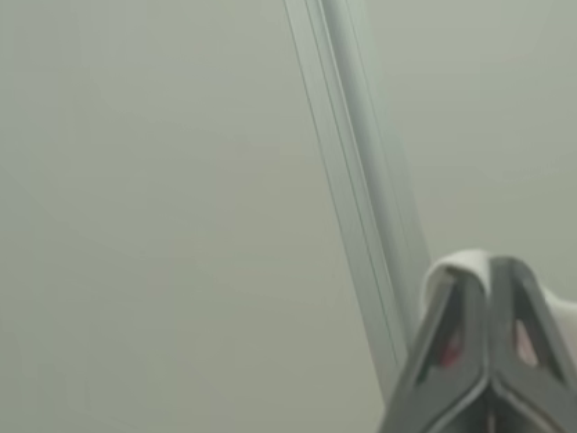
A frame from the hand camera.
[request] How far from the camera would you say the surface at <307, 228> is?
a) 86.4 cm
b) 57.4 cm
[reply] b
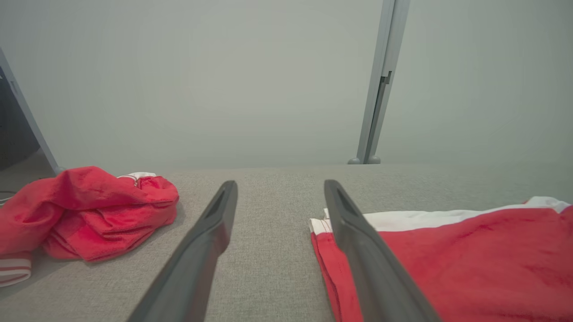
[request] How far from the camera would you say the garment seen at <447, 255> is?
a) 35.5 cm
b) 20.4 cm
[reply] b
